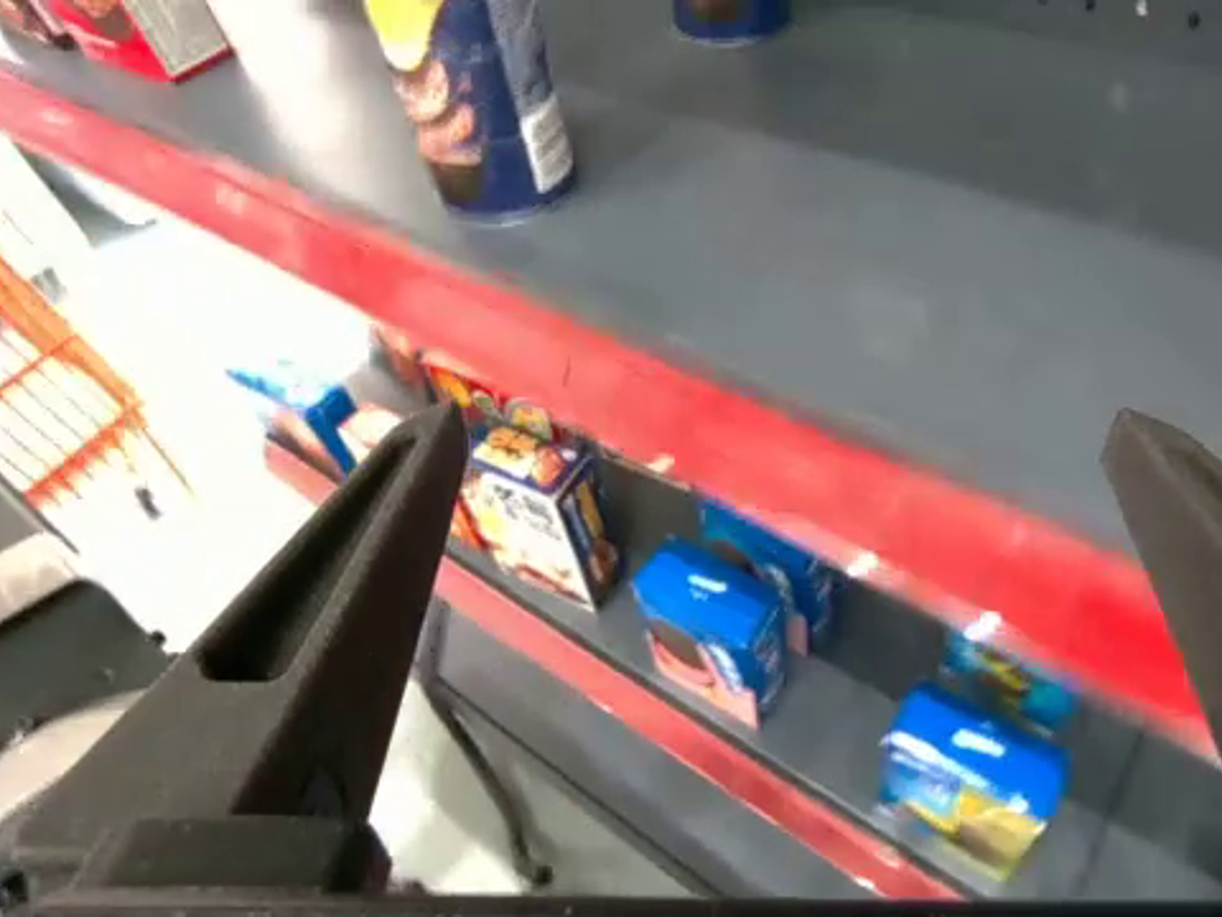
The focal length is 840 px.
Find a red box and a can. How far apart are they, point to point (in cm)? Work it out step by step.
Red box: pixel (179, 47), depth ≈ 50.3 cm
Can: pixel (462, 47), depth ≈ 30.0 cm
Offset across the image ≈ 25.7 cm
Depth offset = 50.3 − 30.0 = 20.3 cm
Distance = √(offset across the image² + depth offset²) = √(25.7² + 20.3²) = 32.8 cm
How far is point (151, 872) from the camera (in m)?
0.06
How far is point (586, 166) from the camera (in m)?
0.39
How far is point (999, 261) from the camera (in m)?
0.31
